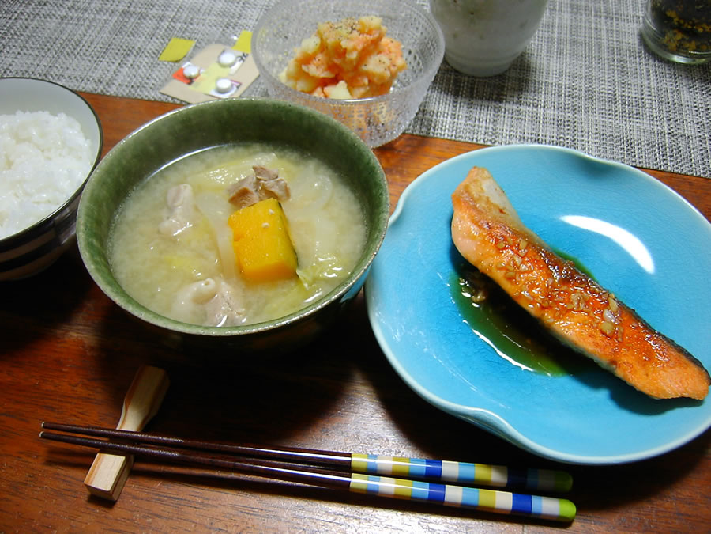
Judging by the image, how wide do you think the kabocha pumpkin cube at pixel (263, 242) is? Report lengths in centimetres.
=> About 2.4 cm.
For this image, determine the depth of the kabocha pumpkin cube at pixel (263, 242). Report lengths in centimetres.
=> About 30.6 cm.
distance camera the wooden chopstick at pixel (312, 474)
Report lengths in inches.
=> About 11.5 in.
